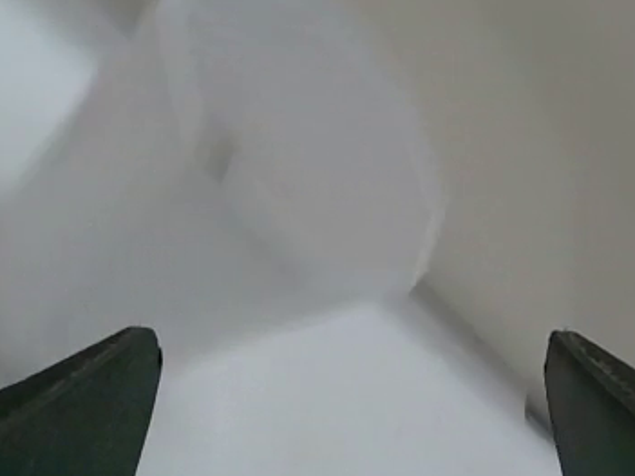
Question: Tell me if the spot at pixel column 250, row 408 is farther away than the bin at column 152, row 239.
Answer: Yes

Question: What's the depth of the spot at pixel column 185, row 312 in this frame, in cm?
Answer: 39.2 cm

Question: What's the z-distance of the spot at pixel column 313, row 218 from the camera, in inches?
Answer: 20.5 in

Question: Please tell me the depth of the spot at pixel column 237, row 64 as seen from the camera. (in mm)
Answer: 480 mm

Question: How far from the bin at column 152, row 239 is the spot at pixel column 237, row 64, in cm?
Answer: 16.6 cm

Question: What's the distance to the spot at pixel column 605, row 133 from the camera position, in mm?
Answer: 727 mm

